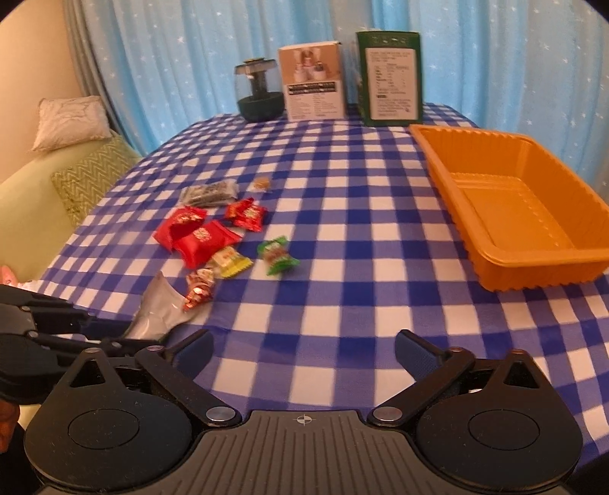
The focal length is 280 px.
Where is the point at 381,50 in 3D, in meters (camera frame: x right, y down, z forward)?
(0.144, -0.392, 0.403)

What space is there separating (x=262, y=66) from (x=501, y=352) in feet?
2.367

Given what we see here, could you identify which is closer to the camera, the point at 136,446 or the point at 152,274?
the point at 136,446

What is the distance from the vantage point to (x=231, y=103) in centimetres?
96.2

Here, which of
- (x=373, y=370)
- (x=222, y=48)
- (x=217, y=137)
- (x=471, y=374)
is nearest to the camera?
(x=471, y=374)

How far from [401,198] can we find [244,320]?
0.749ft

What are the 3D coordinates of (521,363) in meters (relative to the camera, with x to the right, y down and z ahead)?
(0.068, 0.031, 0.066)

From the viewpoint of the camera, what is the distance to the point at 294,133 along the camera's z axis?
1.759ft

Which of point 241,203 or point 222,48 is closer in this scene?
point 241,203

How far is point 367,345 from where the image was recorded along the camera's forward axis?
0.638 feet

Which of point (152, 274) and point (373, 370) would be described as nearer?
point (373, 370)

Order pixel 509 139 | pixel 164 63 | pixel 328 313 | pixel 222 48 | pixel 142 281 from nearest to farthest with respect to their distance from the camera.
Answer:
1. pixel 328 313
2. pixel 142 281
3. pixel 509 139
4. pixel 222 48
5. pixel 164 63

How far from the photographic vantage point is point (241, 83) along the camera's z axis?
0.609 meters

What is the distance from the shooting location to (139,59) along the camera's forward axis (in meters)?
0.895

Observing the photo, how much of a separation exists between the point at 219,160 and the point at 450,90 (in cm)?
67.9

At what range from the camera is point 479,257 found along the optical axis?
195 millimetres

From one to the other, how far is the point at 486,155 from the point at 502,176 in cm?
4.3

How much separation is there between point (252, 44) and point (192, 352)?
1.010 meters

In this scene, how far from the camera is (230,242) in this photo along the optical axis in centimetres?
28.9

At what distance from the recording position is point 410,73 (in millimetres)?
426

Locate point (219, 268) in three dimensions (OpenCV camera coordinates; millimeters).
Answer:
(-81, 5, 267)

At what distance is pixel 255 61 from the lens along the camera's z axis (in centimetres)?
56.3

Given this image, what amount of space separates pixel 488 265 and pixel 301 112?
55.7 cm
